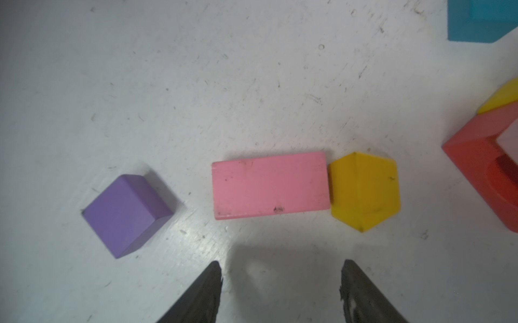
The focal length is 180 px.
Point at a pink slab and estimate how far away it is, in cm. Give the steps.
Location: (270, 185)
Endpoints: (213, 191), (328, 179)
Apparent size = sqrt((328 - 213)**2 + (191 - 179)**2) = 116 px
Real size ~ 5.6 cm
Distance = focal length * real size / apparent size = 180 * 5.6 / 116 = 8.7 cm
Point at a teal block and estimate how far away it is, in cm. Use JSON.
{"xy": [480, 23], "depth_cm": 9.7}
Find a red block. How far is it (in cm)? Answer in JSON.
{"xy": [471, 167], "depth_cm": 9.5}
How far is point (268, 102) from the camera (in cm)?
10.8
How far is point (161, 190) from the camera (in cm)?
10.5
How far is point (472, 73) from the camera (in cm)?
10.8
